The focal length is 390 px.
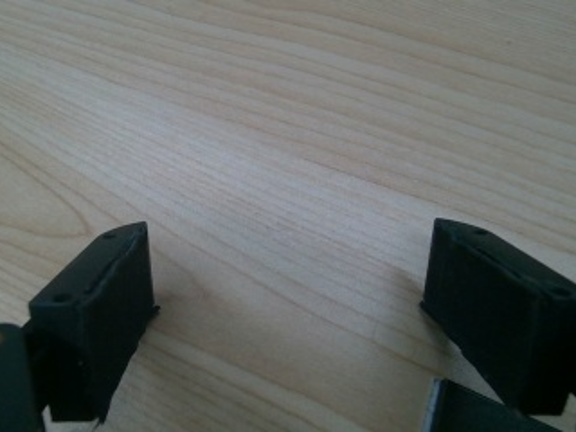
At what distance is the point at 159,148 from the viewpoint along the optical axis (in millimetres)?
127

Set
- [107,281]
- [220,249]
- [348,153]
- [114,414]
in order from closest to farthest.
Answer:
[107,281] → [114,414] → [220,249] → [348,153]

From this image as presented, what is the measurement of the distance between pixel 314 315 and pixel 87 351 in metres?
0.059

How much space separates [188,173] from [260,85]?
1.82 inches

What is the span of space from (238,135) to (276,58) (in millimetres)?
42

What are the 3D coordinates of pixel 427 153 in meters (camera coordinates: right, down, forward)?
(0.046, -0.020, 0.133)

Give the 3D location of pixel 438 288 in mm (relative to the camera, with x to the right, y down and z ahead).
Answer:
(32, 16, 86)

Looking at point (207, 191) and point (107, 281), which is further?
point (207, 191)

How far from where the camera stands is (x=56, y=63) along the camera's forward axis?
5.67 inches

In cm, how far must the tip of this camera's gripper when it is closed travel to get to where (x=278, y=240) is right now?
0.3

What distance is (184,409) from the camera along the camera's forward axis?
0.089 metres

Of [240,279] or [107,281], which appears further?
[240,279]

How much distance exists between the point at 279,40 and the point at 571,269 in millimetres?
126

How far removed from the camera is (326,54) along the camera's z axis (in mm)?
154

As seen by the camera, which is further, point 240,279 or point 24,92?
point 24,92

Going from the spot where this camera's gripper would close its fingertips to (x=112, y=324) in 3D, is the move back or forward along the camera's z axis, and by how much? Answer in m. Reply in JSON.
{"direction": "back", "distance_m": 0.048}

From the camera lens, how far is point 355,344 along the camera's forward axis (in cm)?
10.0

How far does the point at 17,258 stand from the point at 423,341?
11.3 centimetres

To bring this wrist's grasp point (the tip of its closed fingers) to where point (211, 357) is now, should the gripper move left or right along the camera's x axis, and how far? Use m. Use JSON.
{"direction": "left", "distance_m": 0.019}

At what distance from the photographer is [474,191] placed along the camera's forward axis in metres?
0.126

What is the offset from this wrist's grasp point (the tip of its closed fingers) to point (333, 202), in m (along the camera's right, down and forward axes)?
(0.014, -0.011, 0.008)

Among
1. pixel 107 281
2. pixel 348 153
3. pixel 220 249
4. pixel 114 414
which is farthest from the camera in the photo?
pixel 348 153

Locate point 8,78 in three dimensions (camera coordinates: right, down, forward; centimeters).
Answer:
(-10.6, -5.2, 13.9)

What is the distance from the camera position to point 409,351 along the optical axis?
100 mm

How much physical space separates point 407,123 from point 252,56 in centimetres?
6.4

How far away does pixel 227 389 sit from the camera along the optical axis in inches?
3.64

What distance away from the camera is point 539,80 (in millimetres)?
154
